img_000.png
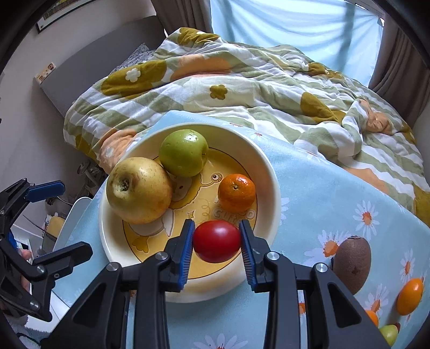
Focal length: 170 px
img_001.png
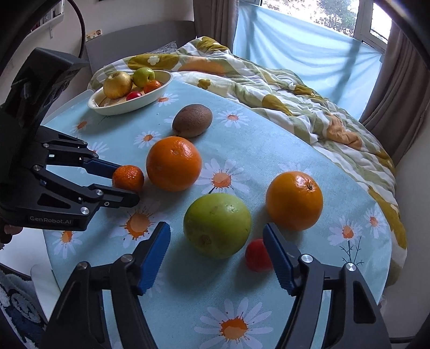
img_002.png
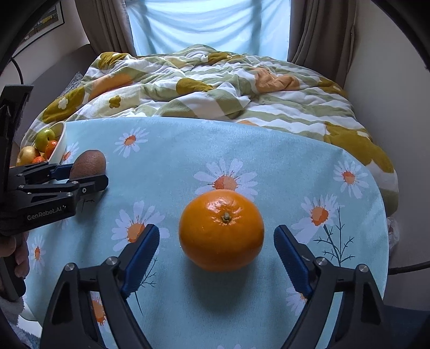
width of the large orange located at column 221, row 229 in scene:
5.5 centimeters.
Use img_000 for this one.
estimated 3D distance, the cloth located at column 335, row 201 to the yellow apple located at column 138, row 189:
21.9 centimeters.
